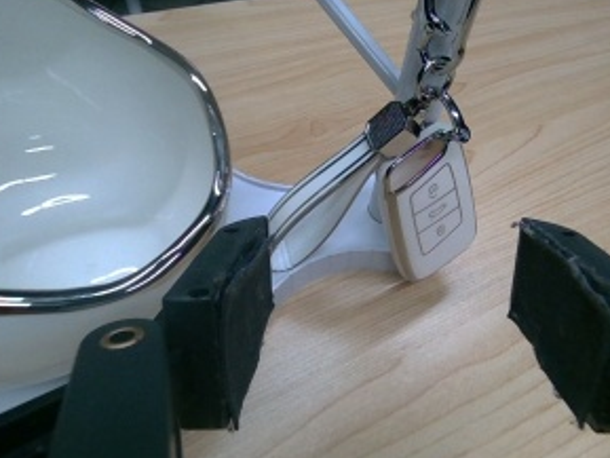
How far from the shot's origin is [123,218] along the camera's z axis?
0.213 m

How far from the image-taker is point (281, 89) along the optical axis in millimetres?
314

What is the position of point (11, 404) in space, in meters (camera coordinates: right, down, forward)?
(-0.100, 0.060, 0.167)

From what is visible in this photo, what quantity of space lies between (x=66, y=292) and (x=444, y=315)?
15.4 cm

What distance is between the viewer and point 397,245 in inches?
7.43

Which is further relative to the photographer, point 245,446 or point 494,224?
point 494,224

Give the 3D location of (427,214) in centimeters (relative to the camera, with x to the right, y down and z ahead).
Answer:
(5.0, -0.6, 18.2)

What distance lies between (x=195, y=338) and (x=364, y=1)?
409mm

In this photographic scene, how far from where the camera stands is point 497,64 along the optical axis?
13.84 inches

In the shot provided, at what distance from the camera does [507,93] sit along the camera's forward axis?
0.325m

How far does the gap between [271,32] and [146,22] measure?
94 mm

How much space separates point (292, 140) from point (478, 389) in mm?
174

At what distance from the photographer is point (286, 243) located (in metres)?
0.206

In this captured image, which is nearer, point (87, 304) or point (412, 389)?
point (87, 304)

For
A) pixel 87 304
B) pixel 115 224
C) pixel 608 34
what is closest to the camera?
pixel 87 304

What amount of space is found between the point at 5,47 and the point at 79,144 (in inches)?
1.64

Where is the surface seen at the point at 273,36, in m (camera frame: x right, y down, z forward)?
(-0.024, -0.150, 0.357)

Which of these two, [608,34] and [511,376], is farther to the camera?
[608,34]

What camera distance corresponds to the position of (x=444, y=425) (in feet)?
0.582

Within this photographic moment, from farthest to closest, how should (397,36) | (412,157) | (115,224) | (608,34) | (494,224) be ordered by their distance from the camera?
(608,34), (397,36), (494,224), (115,224), (412,157)

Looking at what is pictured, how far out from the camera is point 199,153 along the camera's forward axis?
0.180 m

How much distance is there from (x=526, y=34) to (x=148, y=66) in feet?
1.140

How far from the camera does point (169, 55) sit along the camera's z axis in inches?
6.79
